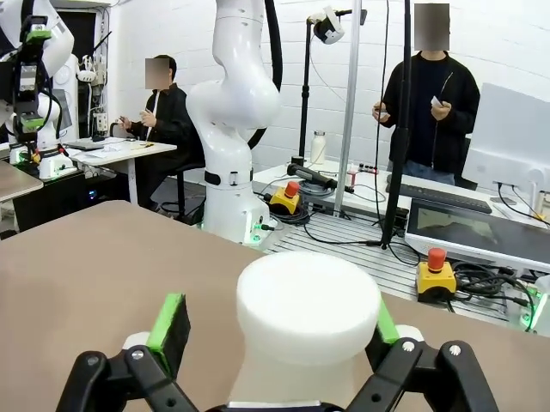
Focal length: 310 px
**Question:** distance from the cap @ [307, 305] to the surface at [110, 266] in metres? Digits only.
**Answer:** 0.40

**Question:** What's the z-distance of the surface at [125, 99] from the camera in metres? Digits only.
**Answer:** 3.80

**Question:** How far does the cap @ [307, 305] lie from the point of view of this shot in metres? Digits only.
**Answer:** 0.10

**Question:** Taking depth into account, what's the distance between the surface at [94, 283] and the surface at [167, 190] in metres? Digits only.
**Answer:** 2.97

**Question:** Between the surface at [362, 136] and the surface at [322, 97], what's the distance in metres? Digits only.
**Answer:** 0.48

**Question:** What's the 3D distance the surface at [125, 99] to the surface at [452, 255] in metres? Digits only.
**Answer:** 4.34

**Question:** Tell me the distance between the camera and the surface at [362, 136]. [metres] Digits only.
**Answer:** 2.50

